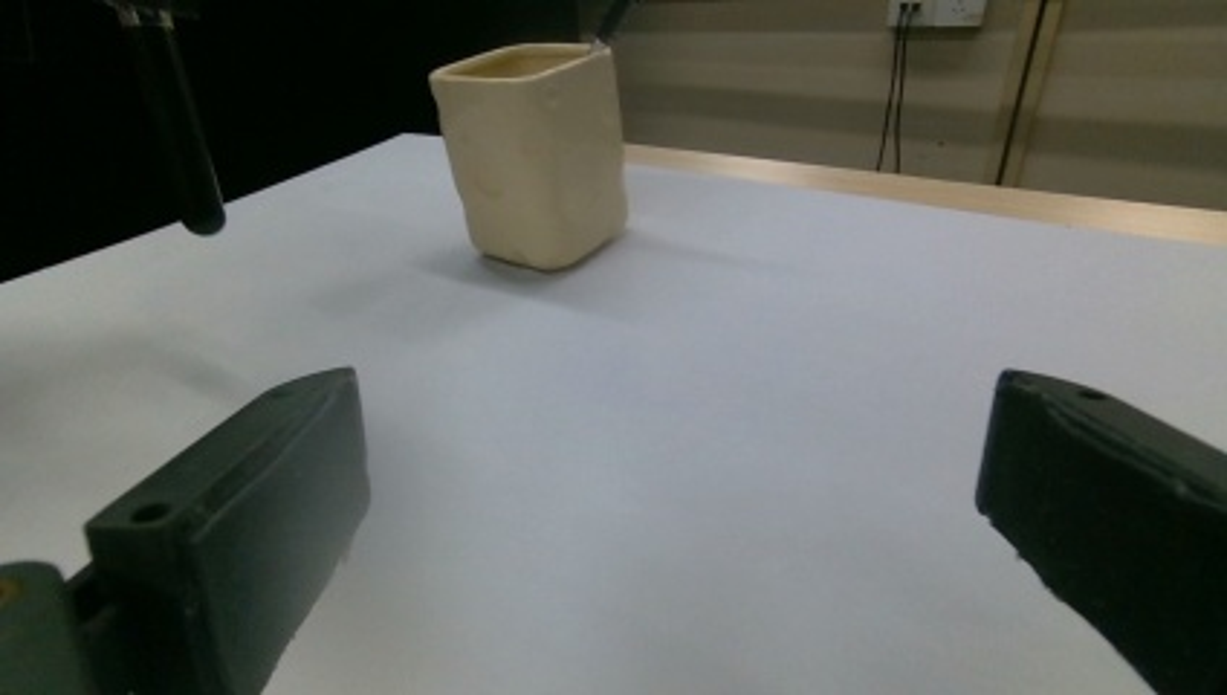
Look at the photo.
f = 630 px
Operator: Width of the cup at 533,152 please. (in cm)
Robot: 9.8 cm
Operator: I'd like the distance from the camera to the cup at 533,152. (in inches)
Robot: 12.5 in
